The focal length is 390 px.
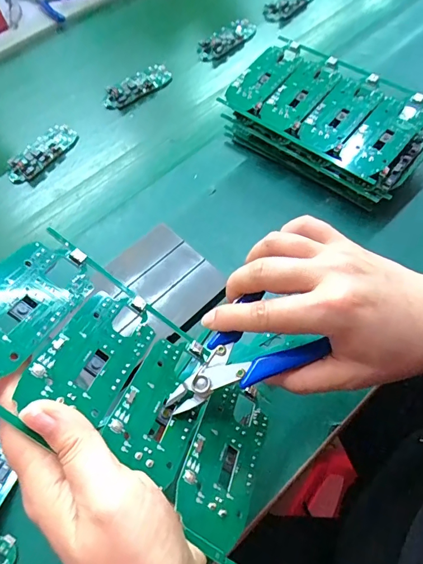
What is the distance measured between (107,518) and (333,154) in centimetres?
34.6

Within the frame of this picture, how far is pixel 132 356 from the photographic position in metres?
0.232

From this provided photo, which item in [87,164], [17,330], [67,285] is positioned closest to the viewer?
[17,330]

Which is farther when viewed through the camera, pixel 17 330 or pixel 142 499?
pixel 17 330

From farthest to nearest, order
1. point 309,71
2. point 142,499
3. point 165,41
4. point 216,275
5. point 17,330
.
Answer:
point 165,41, point 309,71, point 216,275, point 17,330, point 142,499

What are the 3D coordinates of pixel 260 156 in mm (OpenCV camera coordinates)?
(54, -139, 436)

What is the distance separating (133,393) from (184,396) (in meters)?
0.032

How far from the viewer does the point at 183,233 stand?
388mm

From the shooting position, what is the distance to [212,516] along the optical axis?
205 mm

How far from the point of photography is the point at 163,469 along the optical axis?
0.668ft

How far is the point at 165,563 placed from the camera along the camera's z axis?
15.4 cm

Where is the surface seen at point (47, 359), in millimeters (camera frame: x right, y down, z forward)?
(-84, 40, 201)

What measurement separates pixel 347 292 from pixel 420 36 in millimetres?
526

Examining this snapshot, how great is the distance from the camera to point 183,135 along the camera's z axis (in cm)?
48.6

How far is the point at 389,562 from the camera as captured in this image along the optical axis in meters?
0.355

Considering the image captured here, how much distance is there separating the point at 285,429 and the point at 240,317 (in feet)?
0.400

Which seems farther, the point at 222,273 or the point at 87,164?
the point at 87,164

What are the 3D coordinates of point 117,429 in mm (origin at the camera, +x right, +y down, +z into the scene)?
(-48, 76, 202)

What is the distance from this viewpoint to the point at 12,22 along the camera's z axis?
61.1cm

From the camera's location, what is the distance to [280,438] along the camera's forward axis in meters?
0.296

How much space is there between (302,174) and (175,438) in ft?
0.986

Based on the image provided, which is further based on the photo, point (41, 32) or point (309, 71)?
point (41, 32)

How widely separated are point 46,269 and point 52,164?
29.6 centimetres
